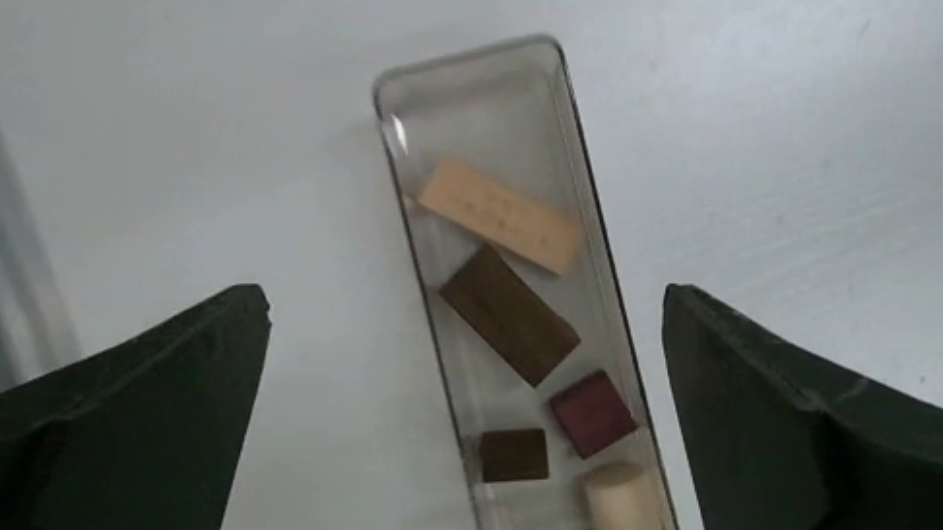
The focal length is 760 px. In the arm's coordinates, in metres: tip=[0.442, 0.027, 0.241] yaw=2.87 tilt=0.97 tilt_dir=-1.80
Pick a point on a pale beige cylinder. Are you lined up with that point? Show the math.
Pale beige cylinder: at (617, 503)
Going straight down, the gripper lands at: (503, 288)
Error right in the picture ≈ 0.051 m
Error up in the picture ≈ -0.096 m
Picture right, in the arm's axes = (cos(yaw), sin(yaw)) = (cos(2.87), sin(2.87)) = (-0.963, 0.268)
Picture up, in the arm's axes = (-sin(yaw), cos(yaw)) = (-0.268, -0.963)
Move = error right × picture right + error up × picture up = 0.051 × (-0.963, 0.268) + (-0.096) × (-0.268, -0.963) = (-0.023, 0.106) m
Goal = tip + move = (0.442, 0.027) + (-0.023, 0.106) = (0.419, 0.133) m
Length of the move = √((-0.023)² + 0.106²) = 0.108 m
Lined up (within 0.02 m)? 0.108 ≥ 0.02, so no
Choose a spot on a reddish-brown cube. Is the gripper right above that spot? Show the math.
Reddish-brown cube: at (592, 410)
Going straight down, the gripper lands at: (503, 288)
Error right in the picture ≈ 0.041 m
Error up in the picture ≈ -0.057 m
Picture right, in the arm's axes = (cos(yaw), sin(yaw)) = (cos(2.87), sin(2.87)) = (-0.963, 0.268)
Picture up, in the arm's axes = (-sin(yaw), cos(yaw)) = (-0.268, -0.963)
Move = error right × picture right + error up × picture up = 0.041 × (-0.963, 0.268) + (-0.057) × (-0.268, -0.963) = (-0.024, 0.066) m
Goal = tip + move = (0.442, 0.027) + (-0.024, 0.066) = (0.418, 0.093) m
Length of the move = √((-0.024)² + 0.066²) = 0.070 m
Lined up (within 0.02 m)? 0.070 ≥ 0.02, so no
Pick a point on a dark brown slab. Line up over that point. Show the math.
Dark brown slab: at (513, 315)
Going straight down, the gripper lands at: (503, 288)
Error right in the picture ≈ 0.005 m
Error up in the picture ≈ -0.012 m
Picture right, in the arm's axes = (cos(yaw), sin(yaw)) = (cos(2.87), sin(2.87)) = (-0.963, 0.268)
Picture up, in the arm's axes = (-sin(yaw), cos(yaw)) = (-0.268, -0.963)
Move = error right × picture right + error up × picture up = 0.005 × (-0.963, 0.268) + (-0.012) × (-0.268, -0.963) = (-0.002, 0.013) m
Goal = tip + move = (0.442, 0.027) + (-0.002, 0.013) = (0.440, 0.040) m
Length of the move = √((-0.002)² + 0.013²) = 0.013 m
Already lined up (within 0.02 m)? 0.013 < 0.02, so yes
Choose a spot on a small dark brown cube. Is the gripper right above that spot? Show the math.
Small dark brown cube: at (515, 453)
Going straight down, the gripper lands at: (503, 288)
Error right in the picture ≈ 0.005 m
Error up in the picture ≈ -0.077 m
Picture right, in the arm's axes = (cos(yaw), sin(yaw)) = (cos(2.87), sin(2.87)) = (-0.963, 0.268)
Picture up, in the arm's axes = (-sin(yaw), cos(yaw)) = (-0.268, -0.963)
Move = error right × picture right + error up × picture up = 0.005 × (-0.963, 0.268) + (-0.077) × (-0.268, -0.963) = (0.016, 0.075) m
Goal = tip + move = (0.442, 0.027) + (0.016, 0.075) = (0.458, 0.102) m
Length of the move = √(0.016² + 0.075²) = 0.077 m
Lined up (within 0.02 m)? 0.077 ≥ 0.02, so no
